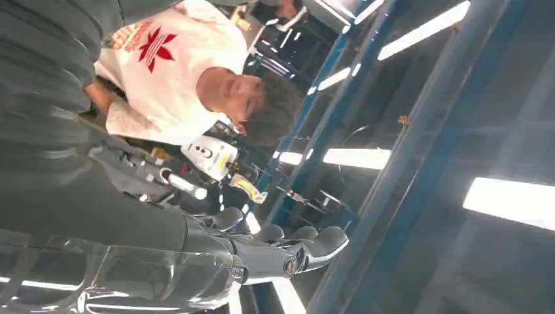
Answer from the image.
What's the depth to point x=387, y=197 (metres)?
about 2.46 m

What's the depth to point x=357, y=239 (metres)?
about 2.43 m

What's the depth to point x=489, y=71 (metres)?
about 2.24 m

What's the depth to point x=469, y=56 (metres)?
about 2.50 m

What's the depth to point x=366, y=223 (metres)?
about 2.43 m

